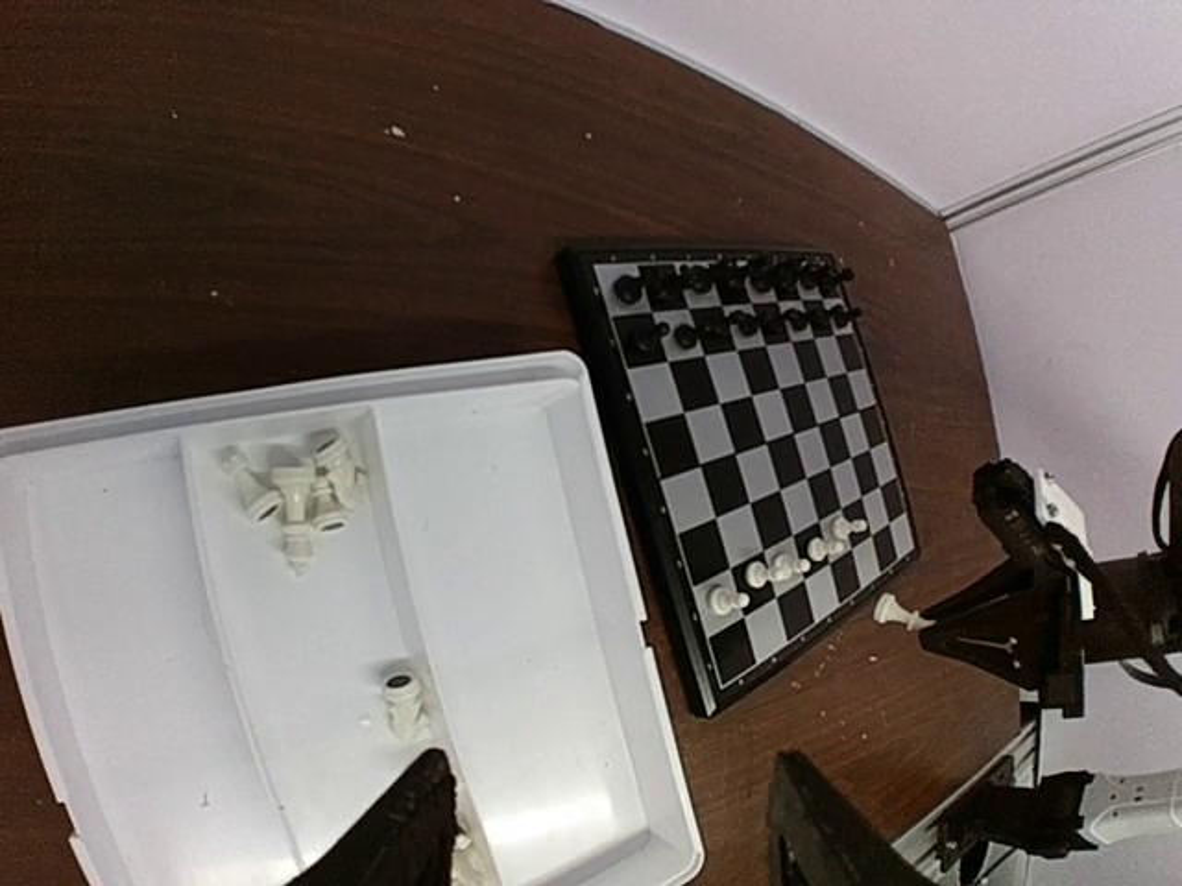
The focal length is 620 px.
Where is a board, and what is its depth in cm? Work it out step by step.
Position in the image: (748, 434)
Endpoints: (699, 250), (811, 642)
Apparent span = sqrt((811 - 699)**2 + (642 - 250)**2) = 408 px
Physical span ~ 27.5 cm
Distance from the camera = focal length * physical span / apparent span = 620 * 27.5 / 408 = 41.8 cm
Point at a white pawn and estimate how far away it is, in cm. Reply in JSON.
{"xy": [889, 613], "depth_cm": 35.2}
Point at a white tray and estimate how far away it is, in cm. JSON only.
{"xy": [204, 683], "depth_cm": 20.8}
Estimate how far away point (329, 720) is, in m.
0.235
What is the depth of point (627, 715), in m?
0.309
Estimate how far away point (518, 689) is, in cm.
28.7
